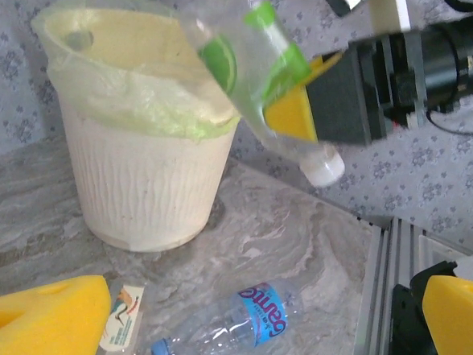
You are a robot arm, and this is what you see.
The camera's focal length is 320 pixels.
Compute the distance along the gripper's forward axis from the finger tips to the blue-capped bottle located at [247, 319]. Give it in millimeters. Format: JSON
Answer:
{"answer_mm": 205}
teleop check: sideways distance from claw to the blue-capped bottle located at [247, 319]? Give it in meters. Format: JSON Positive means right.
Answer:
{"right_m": -0.021}
